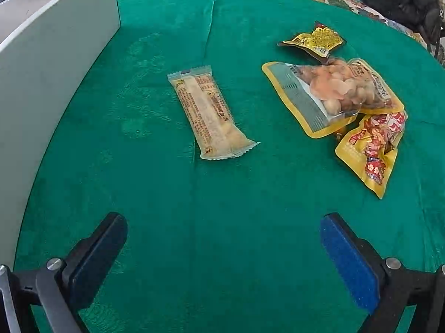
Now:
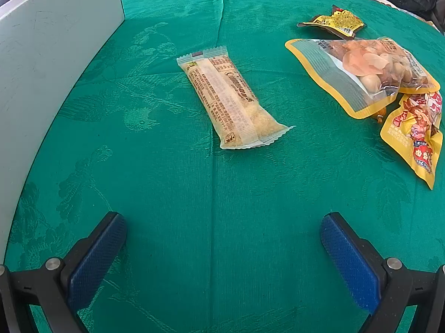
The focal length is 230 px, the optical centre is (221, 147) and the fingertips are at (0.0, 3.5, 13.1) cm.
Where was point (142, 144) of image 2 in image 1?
[138, 150]
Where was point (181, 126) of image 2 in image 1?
[170, 136]
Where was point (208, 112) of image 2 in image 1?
[192, 126]
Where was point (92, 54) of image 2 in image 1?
[91, 61]
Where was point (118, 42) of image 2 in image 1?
[115, 51]
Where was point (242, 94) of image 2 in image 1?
[220, 114]
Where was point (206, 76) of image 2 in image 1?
[191, 94]
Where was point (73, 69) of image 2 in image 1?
[75, 75]
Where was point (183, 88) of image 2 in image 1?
[171, 103]
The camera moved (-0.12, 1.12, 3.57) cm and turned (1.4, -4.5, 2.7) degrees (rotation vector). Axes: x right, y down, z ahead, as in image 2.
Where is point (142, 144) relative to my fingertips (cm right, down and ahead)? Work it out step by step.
Same point in image 1: (138, 150)
Lens distortion: too large to triangulate
Depth by eye ≈ 13.9 cm
Right of the camera ≈ -5.0 cm
Down from the camera ≈ -0.2 cm
From the fingertips = (right, down, depth) − fingertips = (-5.0, -0.2, 13.9) − (0.0, 3.5, 13.1) = (-5.0, -3.7, 0.8) cm
Is that point where the fingertips would close? no
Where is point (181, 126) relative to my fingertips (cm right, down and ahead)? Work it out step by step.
Same point in image 1: (170, 136)
Lens distortion: small
With the camera's turn undone = (170, 136) rotated by (-1.4, 4.5, -2.7) degrees = (188, 144)
Disparity in y = 144 − 126 = 18 px
Pixels from centre = 144 − 147 = -3 px
Depth = (focal length × move down − pixels from centre × move ahead) ÷ disparity = (230 × 1.12 − (-3) × 3.57) ÷ 18 = (257.6 − (-10.71)) ÷ 18 = 268.31 ÷ 18 = 14.9 cm
Right of the camera = (x − centre x) × depth ÷ focal length = (181 − 221) × 14.9 ÷ 230 = -2.6 cm
Down from the camera = (y − centre y) × depth ÷ focal length = (126 − 147) × 14.9 ÷ 230 = -1.4 cm
From the fingertips = (right, down, depth) − fingertips = (-2.6, -1.4, 14.9) − (0.0, 3.5, 13.1) = (-2.6, -4.9, 1.8) cm
Is that point where the fingertips would close? no
